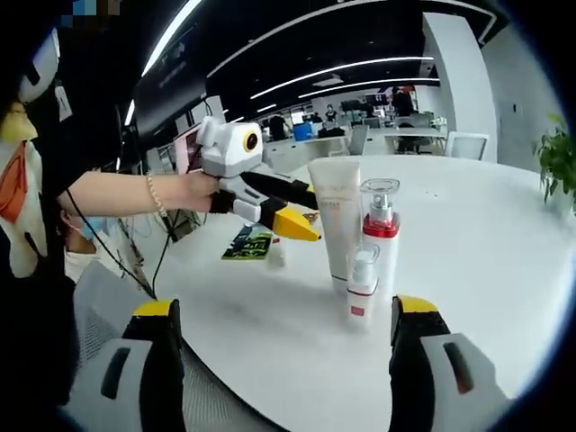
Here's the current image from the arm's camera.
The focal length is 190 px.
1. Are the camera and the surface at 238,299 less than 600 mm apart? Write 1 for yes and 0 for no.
1
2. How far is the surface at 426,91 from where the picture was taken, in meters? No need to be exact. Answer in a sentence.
The range from the camera to the surface at 426,91 is 3.73 m.
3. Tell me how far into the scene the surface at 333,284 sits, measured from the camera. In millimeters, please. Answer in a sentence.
The distance between the lens and the surface at 333,284 is 273 mm.
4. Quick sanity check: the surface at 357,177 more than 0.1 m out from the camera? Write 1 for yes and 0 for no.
1
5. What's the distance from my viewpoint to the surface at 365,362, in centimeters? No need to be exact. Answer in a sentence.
The surface at 365,362 is at a depth of 15 cm.
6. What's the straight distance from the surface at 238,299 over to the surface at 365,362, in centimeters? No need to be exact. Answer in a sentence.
The surface at 238,299 and the surface at 365,362 sit about 23 cm from each other.
